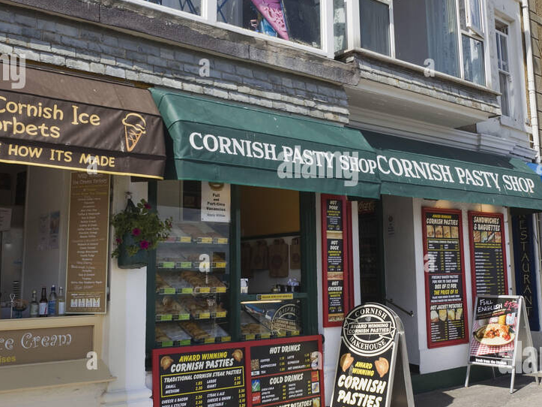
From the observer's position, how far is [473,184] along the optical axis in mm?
8513

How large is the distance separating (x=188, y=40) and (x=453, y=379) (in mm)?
6407

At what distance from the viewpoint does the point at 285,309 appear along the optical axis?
7059mm

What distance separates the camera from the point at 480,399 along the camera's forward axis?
8.23 meters

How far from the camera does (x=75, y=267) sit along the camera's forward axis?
5852 mm

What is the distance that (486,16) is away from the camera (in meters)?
9.97

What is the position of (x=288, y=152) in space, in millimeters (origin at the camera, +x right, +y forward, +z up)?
(185, 6229, 530)

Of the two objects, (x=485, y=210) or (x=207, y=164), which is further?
(x=485, y=210)

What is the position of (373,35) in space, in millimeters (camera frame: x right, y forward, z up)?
(1381, 7978, 2244)

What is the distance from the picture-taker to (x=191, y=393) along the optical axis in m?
5.86

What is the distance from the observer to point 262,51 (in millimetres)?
6835

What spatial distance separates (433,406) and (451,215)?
10.2 ft

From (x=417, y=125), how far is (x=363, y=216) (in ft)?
5.65

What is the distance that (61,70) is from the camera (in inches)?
217

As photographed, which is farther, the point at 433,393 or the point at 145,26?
the point at 433,393

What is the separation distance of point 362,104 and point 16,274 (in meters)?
4.87

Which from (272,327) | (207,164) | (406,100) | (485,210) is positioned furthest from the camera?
(485,210)

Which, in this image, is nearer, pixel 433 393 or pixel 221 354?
pixel 221 354

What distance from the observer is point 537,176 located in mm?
9885

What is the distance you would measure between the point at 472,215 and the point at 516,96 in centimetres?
361

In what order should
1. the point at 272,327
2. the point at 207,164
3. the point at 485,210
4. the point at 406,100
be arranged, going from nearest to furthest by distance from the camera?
1. the point at 207,164
2. the point at 272,327
3. the point at 406,100
4. the point at 485,210

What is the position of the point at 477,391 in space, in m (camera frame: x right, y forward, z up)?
(3.05, 8.72, -2.78)

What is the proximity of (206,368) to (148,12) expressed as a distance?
3538 millimetres
